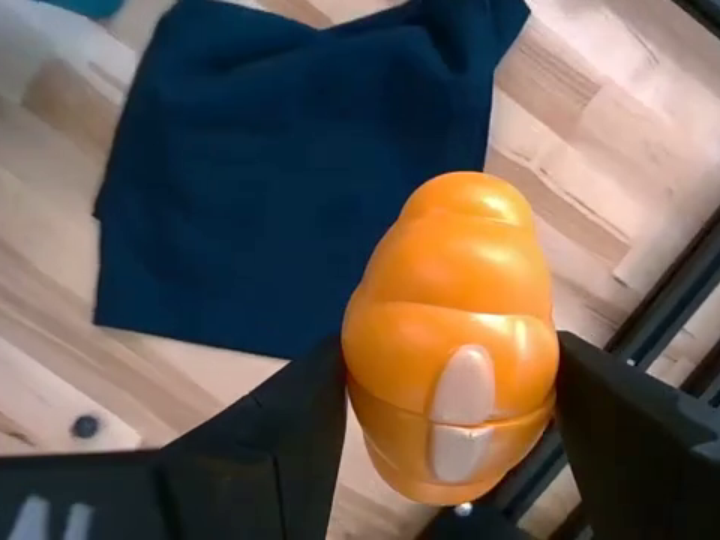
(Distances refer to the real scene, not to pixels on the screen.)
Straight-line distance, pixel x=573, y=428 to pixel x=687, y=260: 244 millimetres.
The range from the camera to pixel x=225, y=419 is 69 millimetres.
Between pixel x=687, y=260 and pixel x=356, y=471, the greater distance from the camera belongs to pixel x=356, y=471.
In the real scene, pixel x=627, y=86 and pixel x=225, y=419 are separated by 292 millimetres, point to point.
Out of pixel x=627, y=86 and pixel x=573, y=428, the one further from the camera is pixel x=627, y=86.
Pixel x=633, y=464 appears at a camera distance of 68 millimetres.
